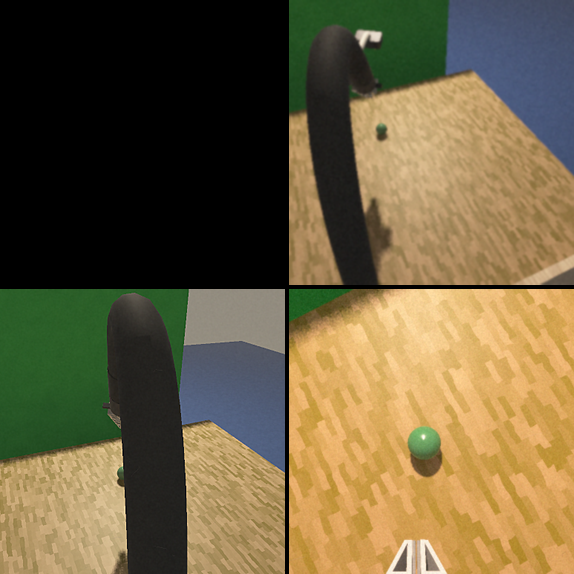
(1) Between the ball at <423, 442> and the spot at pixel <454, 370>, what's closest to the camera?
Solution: ball at <423, 442>
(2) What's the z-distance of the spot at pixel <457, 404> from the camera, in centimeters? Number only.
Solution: 36.0
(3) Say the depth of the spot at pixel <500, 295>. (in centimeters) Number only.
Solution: 38.3
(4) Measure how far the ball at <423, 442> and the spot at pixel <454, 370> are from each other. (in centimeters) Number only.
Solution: 11.3
